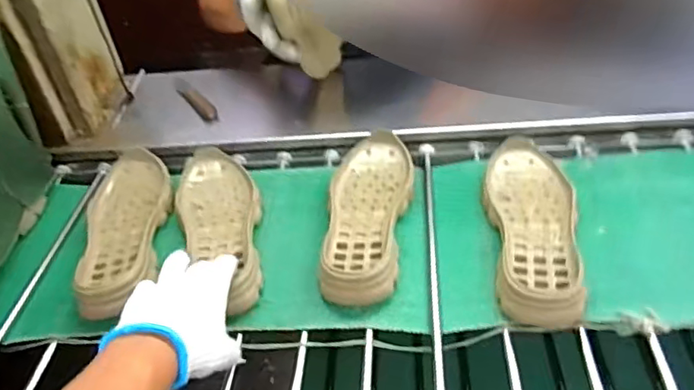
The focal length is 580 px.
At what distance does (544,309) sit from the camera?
57.3cm

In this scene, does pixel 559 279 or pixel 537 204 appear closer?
pixel 559 279

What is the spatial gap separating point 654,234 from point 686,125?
0.778 ft

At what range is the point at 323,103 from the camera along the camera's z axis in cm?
96.1

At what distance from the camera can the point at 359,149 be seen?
0.801 metres

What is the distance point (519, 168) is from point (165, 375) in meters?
0.509

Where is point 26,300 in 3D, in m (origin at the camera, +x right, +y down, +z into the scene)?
(-0.382, 0.125, 0.690)

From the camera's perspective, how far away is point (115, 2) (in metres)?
2.190

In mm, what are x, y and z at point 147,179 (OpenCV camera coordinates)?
(-279, -22, 810)

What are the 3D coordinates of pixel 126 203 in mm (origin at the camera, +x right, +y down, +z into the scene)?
(-296, 12, 777)

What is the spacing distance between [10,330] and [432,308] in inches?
18.67

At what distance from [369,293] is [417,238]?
0.371 ft

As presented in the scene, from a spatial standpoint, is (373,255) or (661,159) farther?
(661,159)

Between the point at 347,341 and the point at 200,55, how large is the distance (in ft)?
6.077

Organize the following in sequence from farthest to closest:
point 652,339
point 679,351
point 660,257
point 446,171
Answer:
point 679,351, point 446,171, point 660,257, point 652,339

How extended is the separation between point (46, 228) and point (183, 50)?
1.668 metres

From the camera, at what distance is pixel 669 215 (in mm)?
677

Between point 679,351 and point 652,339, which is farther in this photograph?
point 679,351

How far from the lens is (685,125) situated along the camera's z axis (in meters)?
0.803

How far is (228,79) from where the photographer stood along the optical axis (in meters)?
1.029

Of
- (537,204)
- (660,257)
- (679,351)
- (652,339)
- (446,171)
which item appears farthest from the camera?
(679,351)

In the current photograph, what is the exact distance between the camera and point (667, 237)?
649 millimetres

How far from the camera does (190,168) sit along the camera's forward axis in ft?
2.641
